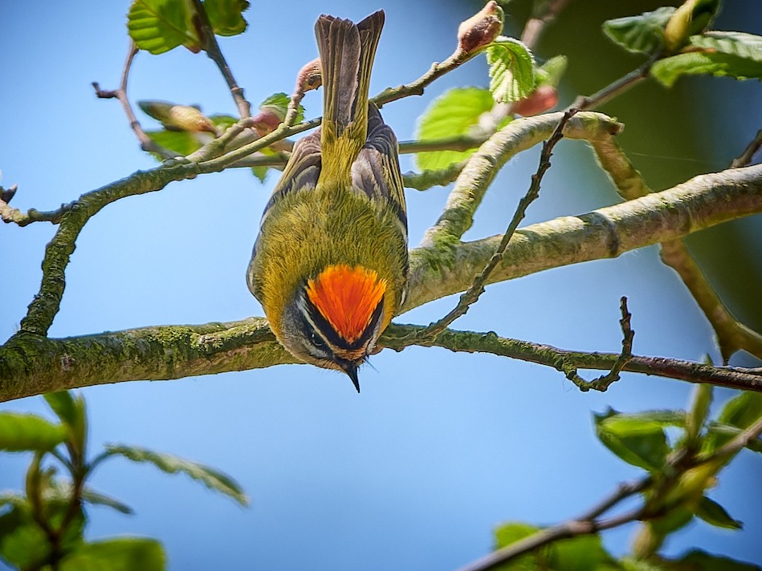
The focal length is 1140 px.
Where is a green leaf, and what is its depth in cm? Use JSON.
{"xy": [183, 467], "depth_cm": 22.1}
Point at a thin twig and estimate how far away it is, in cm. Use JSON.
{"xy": [504, 238], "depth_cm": 20.9}
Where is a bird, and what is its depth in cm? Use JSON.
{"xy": [336, 218], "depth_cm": 27.1}
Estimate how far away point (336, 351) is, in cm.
24.3
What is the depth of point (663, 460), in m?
0.23
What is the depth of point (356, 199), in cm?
27.5
